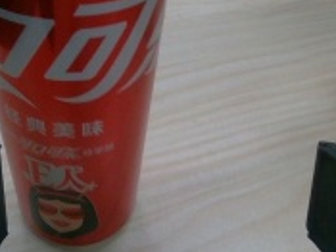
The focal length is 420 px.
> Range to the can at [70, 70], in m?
Its depth is about 0.108 m.
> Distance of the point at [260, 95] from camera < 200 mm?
no
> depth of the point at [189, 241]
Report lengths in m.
It's roughly 0.196 m from the lens.
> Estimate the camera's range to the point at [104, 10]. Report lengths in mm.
Maybe 98 mm.
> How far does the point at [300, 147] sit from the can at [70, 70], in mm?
174 mm
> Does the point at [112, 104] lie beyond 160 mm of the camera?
no
